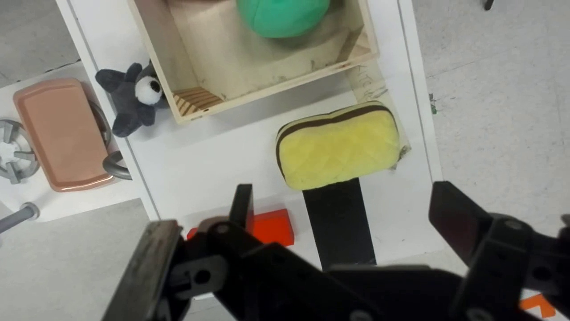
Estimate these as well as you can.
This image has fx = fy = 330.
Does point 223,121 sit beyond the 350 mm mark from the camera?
No.

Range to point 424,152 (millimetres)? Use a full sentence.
The distance from the camera to point 424,152 is 263 mm.

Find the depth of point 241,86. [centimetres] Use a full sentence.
In this image, the depth of point 241,86 is roughly 26.3 cm.

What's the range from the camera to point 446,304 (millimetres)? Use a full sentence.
In this image, the depth of point 446,304 is roughly 82 mm.

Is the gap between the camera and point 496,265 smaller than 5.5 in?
Yes.

